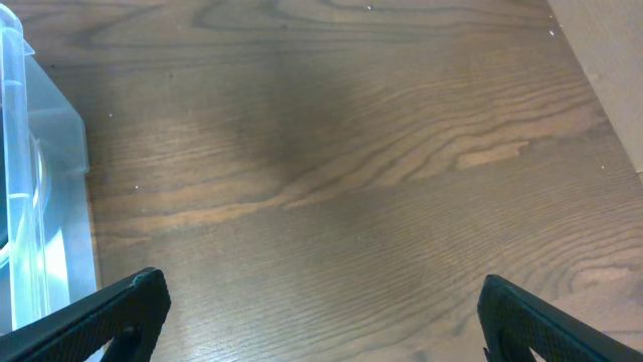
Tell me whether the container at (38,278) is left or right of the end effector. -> I'd say left.
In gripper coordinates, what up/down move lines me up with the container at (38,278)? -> Go 6.4 centimeters down.
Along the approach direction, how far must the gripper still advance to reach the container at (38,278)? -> About 7.9 centimeters.
